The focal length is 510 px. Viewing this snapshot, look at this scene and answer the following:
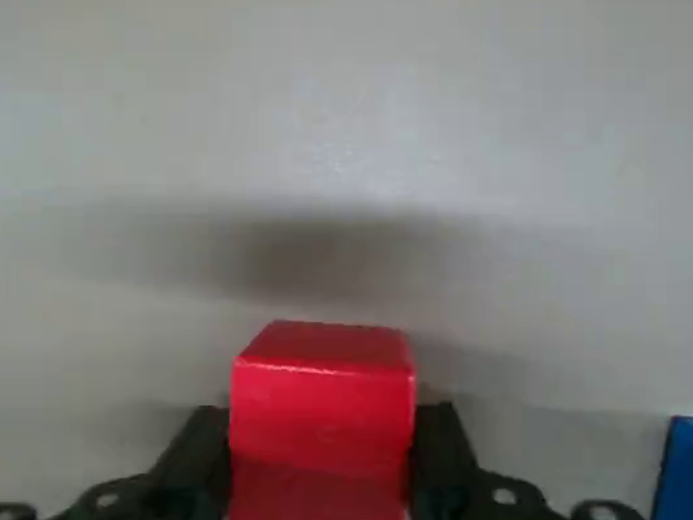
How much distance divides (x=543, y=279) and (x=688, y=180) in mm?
59

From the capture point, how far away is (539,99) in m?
0.165

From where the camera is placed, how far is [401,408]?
11.7cm

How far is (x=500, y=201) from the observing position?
168 mm

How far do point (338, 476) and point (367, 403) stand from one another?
0.062 ft

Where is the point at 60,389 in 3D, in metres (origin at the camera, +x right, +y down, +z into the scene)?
(-0.100, 0.045, 0.177)

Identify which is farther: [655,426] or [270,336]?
[655,426]

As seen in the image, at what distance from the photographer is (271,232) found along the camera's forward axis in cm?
17.0

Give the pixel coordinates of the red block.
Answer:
[322, 422]

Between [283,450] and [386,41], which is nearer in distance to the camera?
[283,450]

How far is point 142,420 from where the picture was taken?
178 mm

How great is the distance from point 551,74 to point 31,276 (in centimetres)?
18.8

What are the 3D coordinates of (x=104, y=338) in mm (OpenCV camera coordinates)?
(-84, 27, 175)

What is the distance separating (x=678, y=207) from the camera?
167mm

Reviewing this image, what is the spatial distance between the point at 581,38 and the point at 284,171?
107mm

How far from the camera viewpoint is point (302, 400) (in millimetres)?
118

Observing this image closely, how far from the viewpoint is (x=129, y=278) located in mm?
173
